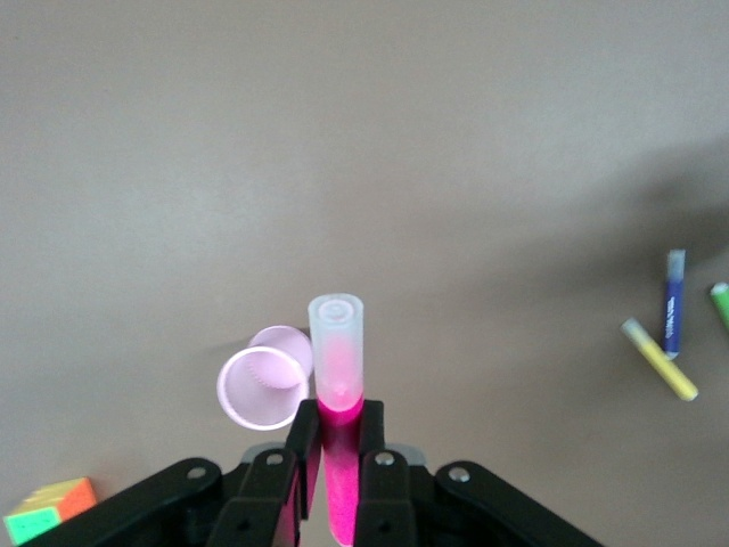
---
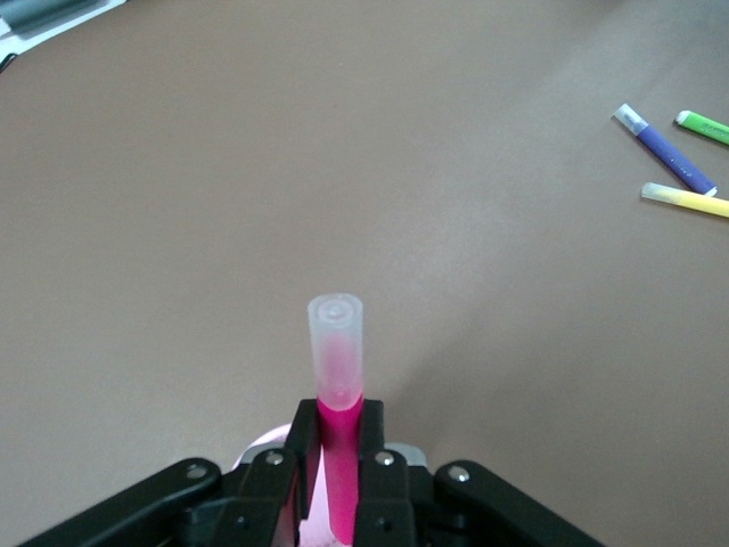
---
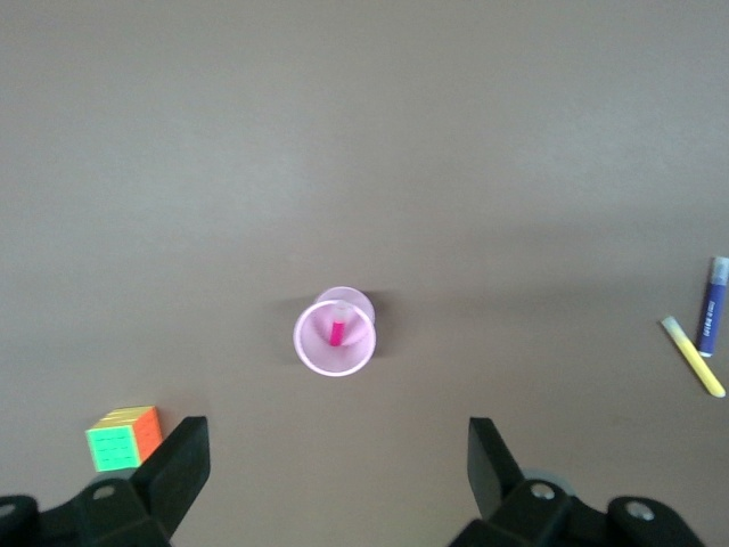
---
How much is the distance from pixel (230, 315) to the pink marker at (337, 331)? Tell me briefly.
Estimated: 150 mm.
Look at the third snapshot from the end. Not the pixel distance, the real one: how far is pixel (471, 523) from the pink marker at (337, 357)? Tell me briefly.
My estimate is 56 mm.
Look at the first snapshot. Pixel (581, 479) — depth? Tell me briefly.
Looks like 574 mm.
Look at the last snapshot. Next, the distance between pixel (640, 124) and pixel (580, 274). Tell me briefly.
Approximately 197 mm.
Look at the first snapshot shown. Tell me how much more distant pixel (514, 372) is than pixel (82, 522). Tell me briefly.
458 mm, approximately.
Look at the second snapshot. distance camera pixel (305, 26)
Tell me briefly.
Depth: 498 mm.
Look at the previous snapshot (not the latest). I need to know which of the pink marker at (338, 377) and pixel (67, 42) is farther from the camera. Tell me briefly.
It's pixel (67, 42).
